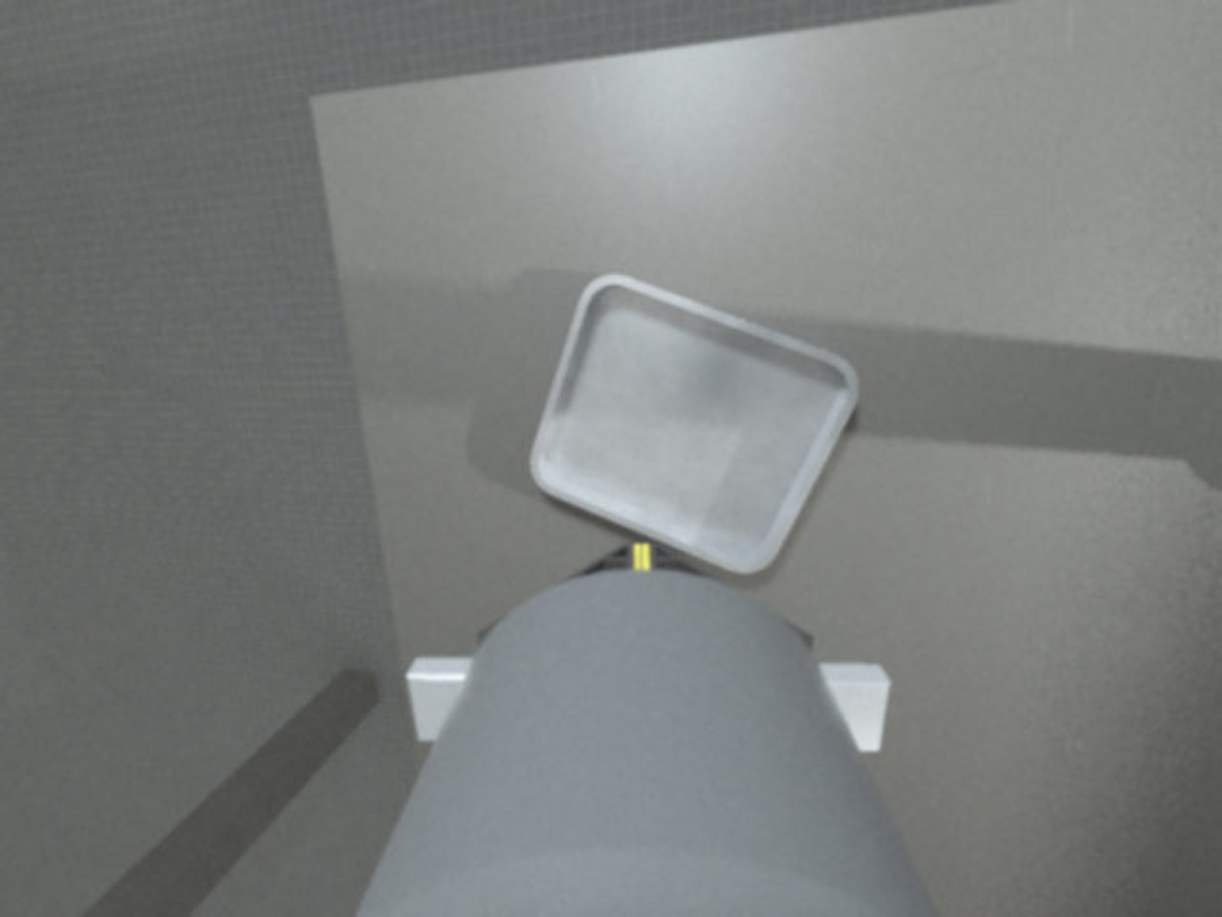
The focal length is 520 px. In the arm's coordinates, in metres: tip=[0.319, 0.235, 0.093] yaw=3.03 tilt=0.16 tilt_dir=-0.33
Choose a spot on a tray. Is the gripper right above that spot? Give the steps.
Tray: pixel (688, 423)
Spot straight below the gripper: (686, 427)
Offset right in the picture: about 0.002 m
Offset up in the picture: about 0.003 m
Picture right, in the arm's axes = (cos(yaw), sin(yaw)) = (cos(3.03), sin(3.03)) = (-0.994, 0.111)
Picture up, in the arm's axes = (-sin(yaw), cos(yaw)) = (-0.111, -0.994)
Move = offset right * picture right + offset up * picture up = 0.002 * (-0.994, 0.111) + 0.003 * (-0.111, -0.994) = (-0.002, -0.003) m
Goal = tip + move = (0.319, 0.235) + (-0.002, -0.003) = (0.317, 0.232) m
Length of the move = sqrt((-0.002)^2 + (-0.003)^2) = 0.004 m
Lined up (within 0.02 m)? 0.004 < 0.02, so yes
